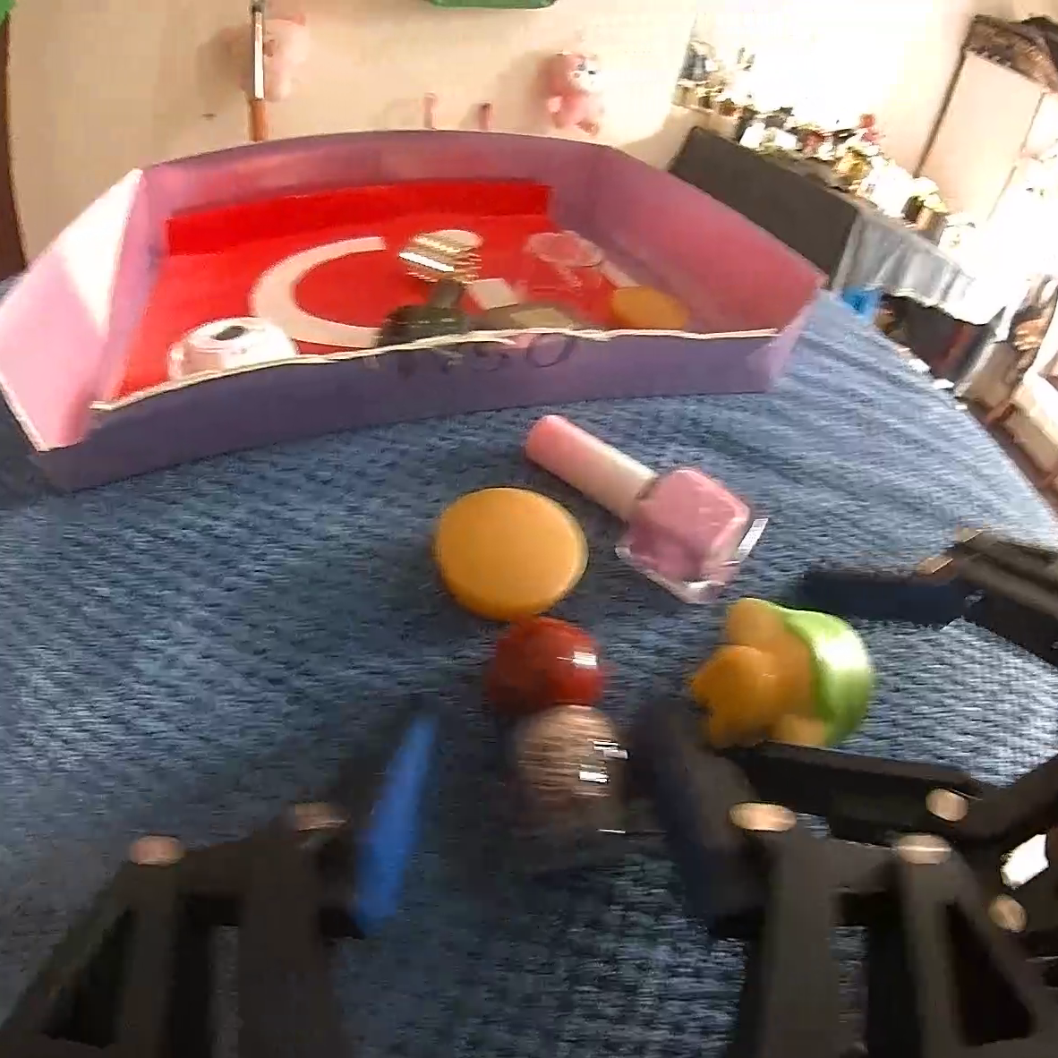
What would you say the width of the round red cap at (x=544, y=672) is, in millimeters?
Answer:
25 millimeters
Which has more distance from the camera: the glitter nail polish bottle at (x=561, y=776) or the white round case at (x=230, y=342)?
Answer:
the white round case
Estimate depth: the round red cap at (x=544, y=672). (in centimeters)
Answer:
11.4 centimeters
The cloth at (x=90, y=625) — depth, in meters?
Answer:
0.118 meters
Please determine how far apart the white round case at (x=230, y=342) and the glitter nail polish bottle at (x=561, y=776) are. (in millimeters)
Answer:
166 millimeters
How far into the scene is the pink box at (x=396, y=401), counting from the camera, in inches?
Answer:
6.8 inches
